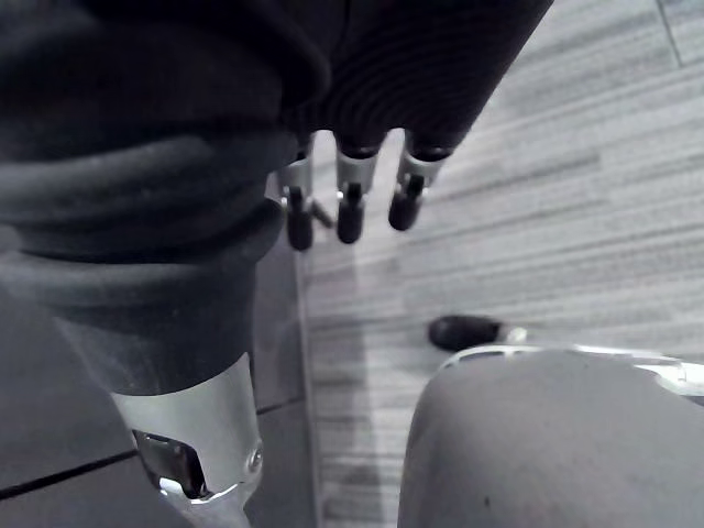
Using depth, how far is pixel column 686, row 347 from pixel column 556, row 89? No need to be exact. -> 44 centimetres
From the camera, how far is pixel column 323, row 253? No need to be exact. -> 71 centimetres
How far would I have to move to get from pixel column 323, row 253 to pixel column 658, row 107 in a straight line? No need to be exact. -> 59 centimetres
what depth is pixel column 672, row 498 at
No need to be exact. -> 8 centimetres
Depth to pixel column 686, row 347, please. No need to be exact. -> 45 centimetres
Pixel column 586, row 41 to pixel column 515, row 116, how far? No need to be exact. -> 15 centimetres
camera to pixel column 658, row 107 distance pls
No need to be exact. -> 48 centimetres
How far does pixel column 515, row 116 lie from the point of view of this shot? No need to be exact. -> 57 centimetres
